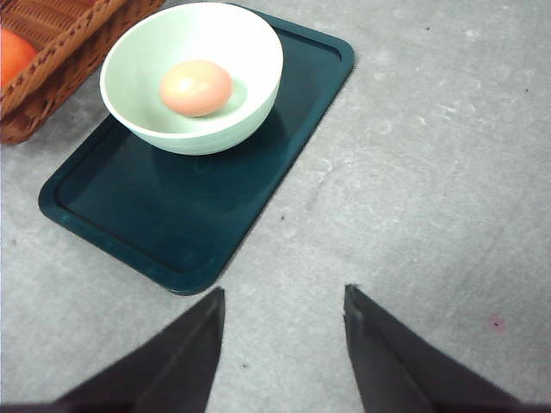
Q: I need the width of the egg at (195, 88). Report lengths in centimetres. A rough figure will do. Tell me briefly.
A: The true width of the egg at (195, 88) is 6 cm.
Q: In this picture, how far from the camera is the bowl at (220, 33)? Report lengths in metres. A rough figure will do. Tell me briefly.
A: Along the camera's viewing axis, the bowl at (220, 33) is 0.32 m out.
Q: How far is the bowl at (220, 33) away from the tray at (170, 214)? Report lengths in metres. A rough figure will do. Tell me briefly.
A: Measured in 3D, the distance from the bowl at (220, 33) to the tray at (170, 214) is 0.15 m.
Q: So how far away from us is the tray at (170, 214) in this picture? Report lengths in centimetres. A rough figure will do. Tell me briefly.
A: The distance between the lens and the tray at (170, 214) is 30 cm.
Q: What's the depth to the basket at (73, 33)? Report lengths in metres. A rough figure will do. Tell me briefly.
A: From the lens, the basket at (73, 33) is about 0.32 m away.
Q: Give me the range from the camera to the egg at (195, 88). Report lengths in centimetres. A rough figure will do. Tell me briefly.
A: From where the picture was taken, the egg at (195, 88) is about 30 cm away.
